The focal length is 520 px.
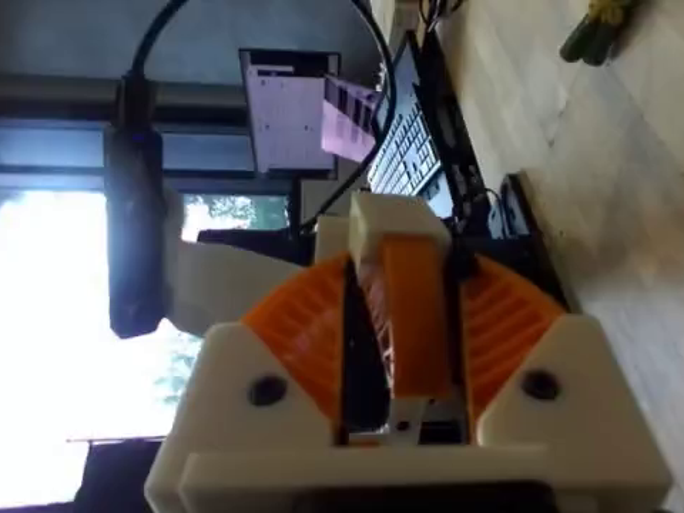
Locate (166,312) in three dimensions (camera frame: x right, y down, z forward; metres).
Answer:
(-0.101, 0.033, 0.314)

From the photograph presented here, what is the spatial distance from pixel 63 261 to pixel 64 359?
2.075ft

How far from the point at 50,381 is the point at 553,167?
3516 millimetres

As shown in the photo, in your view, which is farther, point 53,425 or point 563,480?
point 53,425

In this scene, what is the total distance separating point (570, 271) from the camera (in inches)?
14.96

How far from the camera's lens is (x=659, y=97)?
0.926ft

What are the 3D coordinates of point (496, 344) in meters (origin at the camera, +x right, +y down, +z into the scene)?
(0.040, 0.023, 0.132)

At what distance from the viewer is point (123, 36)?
2.935m

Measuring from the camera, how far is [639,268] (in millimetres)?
299

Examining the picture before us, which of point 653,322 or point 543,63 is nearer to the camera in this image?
point 653,322

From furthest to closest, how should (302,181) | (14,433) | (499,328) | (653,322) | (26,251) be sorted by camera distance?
(26,251) > (14,433) > (302,181) > (653,322) > (499,328)

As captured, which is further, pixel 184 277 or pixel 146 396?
pixel 146 396

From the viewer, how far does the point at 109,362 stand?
330.9 cm

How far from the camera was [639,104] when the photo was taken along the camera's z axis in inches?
11.80

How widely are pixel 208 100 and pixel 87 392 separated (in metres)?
1.883

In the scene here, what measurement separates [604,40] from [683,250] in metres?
0.147

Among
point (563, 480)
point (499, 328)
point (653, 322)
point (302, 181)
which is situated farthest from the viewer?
point (302, 181)

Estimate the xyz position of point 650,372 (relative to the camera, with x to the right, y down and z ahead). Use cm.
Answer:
(17.9, 6.8, 28.9)

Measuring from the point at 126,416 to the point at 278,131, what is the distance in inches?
82.31

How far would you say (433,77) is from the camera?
79.1cm

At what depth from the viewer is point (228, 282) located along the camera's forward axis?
0.303 meters

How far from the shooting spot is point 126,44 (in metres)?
2.968

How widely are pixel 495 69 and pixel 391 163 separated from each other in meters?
0.477
